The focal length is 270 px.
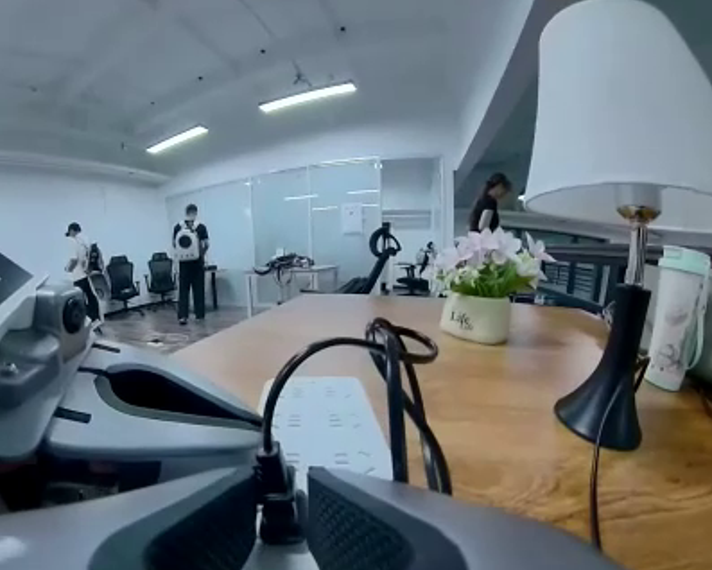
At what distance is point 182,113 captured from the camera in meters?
3.686

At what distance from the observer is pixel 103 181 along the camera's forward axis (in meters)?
3.430

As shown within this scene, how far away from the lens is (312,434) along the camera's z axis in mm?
160

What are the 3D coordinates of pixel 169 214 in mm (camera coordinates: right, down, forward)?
(-3620, -1592, 4621)

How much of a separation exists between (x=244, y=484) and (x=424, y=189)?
184.97 inches

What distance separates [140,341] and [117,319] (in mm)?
1711

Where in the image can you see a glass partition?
[314, 217]

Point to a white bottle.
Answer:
(675, 316)

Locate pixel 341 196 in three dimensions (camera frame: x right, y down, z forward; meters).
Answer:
(-0.190, -1.391, 4.296)

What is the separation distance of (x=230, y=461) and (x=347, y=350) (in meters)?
0.321

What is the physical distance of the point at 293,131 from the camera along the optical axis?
418.3cm

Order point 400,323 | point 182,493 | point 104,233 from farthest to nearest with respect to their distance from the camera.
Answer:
point 104,233, point 400,323, point 182,493

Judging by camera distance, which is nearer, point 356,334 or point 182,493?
point 182,493

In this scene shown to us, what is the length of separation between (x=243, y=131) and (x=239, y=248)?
2.072 m

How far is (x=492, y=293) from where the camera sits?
0.467 meters

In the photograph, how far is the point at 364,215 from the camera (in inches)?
168.88

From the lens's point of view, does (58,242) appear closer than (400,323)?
No

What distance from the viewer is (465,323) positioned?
0.474 meters

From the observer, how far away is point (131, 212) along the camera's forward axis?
401.3 cm
